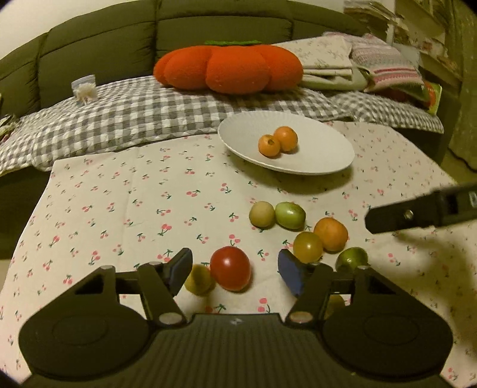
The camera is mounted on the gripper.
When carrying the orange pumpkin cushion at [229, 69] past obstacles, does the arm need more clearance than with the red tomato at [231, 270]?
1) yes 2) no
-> 1
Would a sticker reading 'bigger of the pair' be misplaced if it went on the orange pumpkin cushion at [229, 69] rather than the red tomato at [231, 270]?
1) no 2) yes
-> 1
